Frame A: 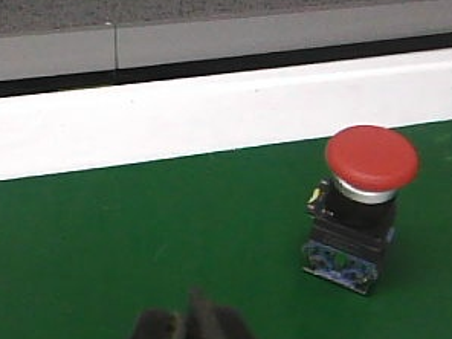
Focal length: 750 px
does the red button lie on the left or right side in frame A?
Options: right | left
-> right
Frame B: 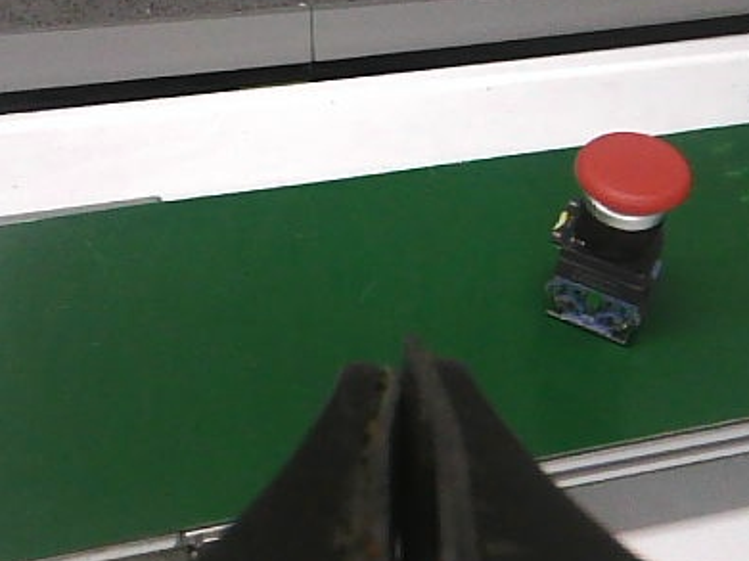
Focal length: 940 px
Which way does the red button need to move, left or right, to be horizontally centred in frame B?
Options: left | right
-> left
